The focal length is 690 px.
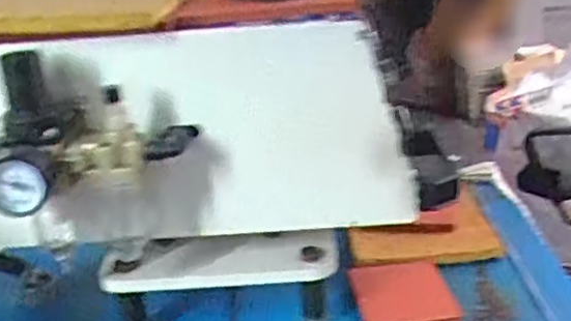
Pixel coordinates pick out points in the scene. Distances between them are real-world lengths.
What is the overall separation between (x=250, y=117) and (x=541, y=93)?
5.293 feet

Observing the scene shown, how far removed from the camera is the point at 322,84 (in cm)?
47.0

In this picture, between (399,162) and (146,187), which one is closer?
(146,187)

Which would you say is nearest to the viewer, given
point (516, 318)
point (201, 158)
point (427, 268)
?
point (201, 158)

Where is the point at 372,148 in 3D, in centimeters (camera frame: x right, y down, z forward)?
(6.7, -0.9, 53.2)

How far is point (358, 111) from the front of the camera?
49.1 centimetres

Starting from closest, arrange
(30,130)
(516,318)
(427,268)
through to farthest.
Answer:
(30,130) → (516,318) → (427,268)

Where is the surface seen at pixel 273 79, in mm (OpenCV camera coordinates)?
(-8, -55, 470)

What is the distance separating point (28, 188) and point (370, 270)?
1.073 ft

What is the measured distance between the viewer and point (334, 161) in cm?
53.5

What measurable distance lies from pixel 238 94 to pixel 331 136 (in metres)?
0.076

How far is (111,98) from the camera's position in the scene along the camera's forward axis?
17.76 inches

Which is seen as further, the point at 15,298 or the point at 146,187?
the point at 15,298

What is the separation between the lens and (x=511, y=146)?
6.698 ft

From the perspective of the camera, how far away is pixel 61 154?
1.514 ft

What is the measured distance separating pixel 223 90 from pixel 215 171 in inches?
2.51

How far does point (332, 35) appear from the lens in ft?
1.536

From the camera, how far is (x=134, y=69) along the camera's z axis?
501 mm

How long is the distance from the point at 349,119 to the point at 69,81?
0.657 ft

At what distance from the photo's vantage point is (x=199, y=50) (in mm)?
478

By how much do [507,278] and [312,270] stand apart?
0.631 feet

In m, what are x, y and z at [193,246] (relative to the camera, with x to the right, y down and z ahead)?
(-0.072, 0.068, 0.543)

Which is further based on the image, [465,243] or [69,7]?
[465,243]
